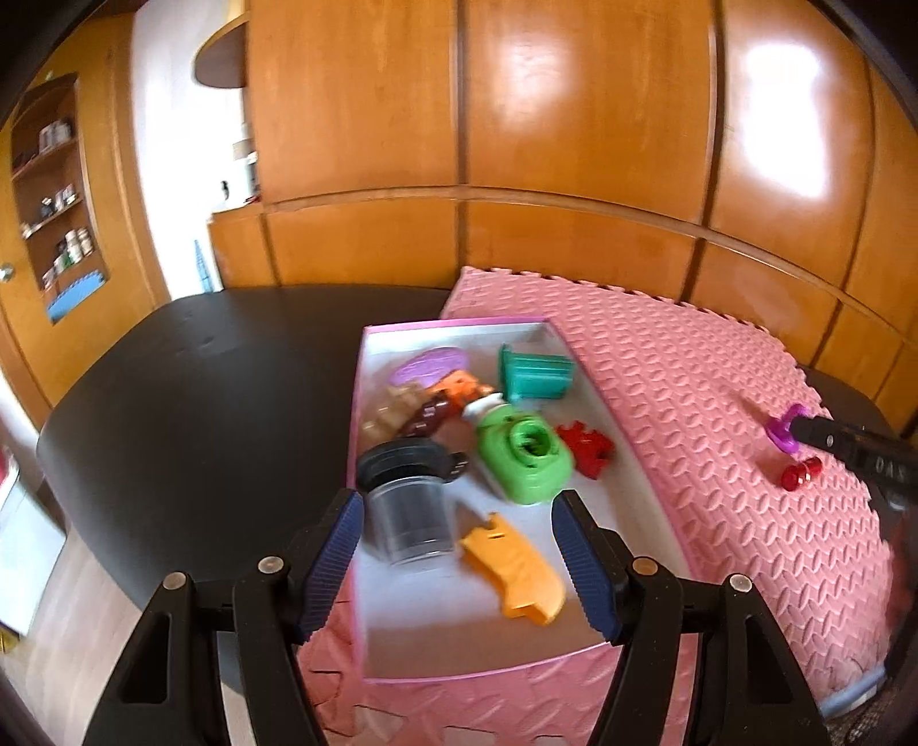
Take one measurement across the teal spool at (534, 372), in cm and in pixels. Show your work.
Actual size ≈ 3.8 cm
Edges: (529, 399), (538, 354)
Apparent size = √((538 - 529)² + (399 - 354)²) = 46 px
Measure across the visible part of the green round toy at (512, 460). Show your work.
Actual size ≈ 4.8 cm
Edges: (491, 477), (553, 431)
Apparent size = √((553 - 491)² + (477 - 431)²) = 77 px
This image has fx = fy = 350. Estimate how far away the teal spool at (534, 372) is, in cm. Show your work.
Depth = focal length · actual size / apparent size = 350 · 3.8 / 46 = 28.9 cm
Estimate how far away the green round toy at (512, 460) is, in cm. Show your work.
Depth = focal length · actual size / apparent size = 350 · 4.8 / 77 = 21.8 cm
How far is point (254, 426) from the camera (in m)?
0.313
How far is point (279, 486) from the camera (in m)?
0.256
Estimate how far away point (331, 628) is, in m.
0.158
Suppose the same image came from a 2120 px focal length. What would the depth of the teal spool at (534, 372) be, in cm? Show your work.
Depth = focal length · actual size / apparent size = 2120 · 3.8 / 46 = 175.1 cm
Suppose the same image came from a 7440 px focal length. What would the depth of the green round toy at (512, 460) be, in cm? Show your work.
Depth = focal length · actual size / apparent size = 7440 · 4.8 / 77 = 463.8 cm
